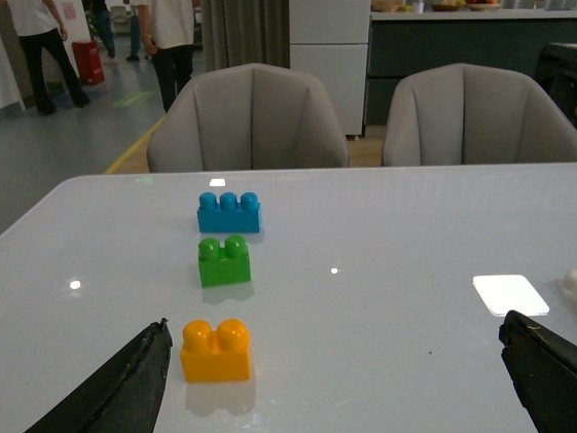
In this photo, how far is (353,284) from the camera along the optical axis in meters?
0.53

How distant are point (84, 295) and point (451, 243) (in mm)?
518

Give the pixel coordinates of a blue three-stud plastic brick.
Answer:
(230, 211)

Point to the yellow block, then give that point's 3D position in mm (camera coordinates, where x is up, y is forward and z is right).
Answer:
[216, 350], at (-123, 375, -66)

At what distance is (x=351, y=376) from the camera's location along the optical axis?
0.40 meters

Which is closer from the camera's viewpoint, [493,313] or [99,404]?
[99,404]

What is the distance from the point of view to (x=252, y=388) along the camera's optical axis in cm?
38.9

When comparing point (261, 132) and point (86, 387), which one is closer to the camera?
point (86, 387)

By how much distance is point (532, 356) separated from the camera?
0.09m

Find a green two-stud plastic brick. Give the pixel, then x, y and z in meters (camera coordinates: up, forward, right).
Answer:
[223,261], at (-0.056, 0.509, -0.080)

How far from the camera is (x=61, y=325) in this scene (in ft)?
1.55

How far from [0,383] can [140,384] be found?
0.43 meters

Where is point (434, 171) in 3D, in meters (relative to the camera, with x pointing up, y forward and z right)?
(0.096, 0.878, 0.311)

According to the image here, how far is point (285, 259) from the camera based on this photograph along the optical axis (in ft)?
1.91

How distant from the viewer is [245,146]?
1.04 meters

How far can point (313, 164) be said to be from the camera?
97.2 cm

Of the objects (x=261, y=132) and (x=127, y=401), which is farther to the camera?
(x=261, y=132)

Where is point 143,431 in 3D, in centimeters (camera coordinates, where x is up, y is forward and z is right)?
(-4.5, 8.4, -3.1)

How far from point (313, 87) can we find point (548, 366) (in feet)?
3.18

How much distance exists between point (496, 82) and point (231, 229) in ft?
2.54
